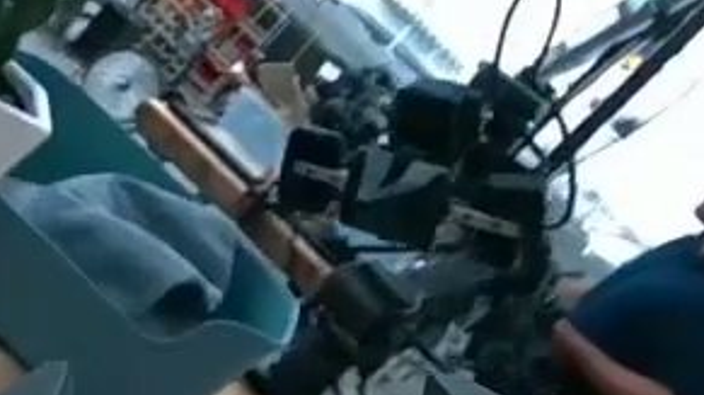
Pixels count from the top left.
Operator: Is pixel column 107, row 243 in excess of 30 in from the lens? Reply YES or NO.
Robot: NO.
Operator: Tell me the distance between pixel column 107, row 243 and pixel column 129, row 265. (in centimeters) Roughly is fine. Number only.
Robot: 2
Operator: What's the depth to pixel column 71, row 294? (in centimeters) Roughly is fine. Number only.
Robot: 42
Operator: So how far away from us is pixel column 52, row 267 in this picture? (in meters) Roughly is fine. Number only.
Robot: 0.42
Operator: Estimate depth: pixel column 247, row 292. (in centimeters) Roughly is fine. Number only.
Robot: 57
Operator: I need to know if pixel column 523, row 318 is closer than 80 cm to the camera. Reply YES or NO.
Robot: NO.
